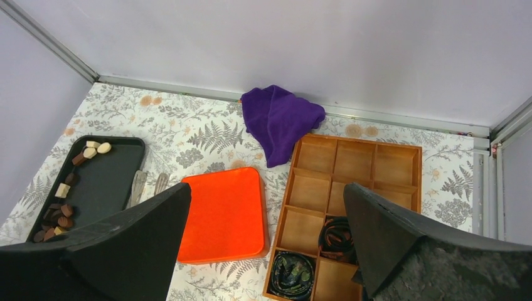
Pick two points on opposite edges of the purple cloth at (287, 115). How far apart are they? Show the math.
True span ≈ 16.0 cm
Opposite edges: (253, 135), (310, 102)
Span in the image = √((310 - 253)² + (135 - 102)²) = 66 px
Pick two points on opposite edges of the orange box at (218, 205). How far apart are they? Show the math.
True span ≈ 18.4 cm
Opposite edges: (215, 172), (224, 260)
Span in the image = √((224 - 215)² + (260 - 172)²) = 88 px
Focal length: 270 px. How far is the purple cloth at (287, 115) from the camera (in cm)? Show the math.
Distance from the camera = focal length × true span / span in the image = 270 × 16.0 / 66 = 65.5 cm
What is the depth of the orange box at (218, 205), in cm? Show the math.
Distance from the camera = focal length × true span / span in the image = 270 × 18.4 / 88 = 56.5 cm
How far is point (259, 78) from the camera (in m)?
0.69
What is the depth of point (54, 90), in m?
0.83
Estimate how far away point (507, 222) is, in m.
0.52
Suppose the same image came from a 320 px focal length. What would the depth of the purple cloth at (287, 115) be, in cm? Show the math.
Distance from the camera = focal length × true span / span in the image = 320 × 16.0 / 66 = 77.6 cm
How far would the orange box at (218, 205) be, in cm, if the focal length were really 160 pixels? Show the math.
Distance from the camera = focal length × true span / span in the image = 160 × 18.4 / 88 = 33.5 cm
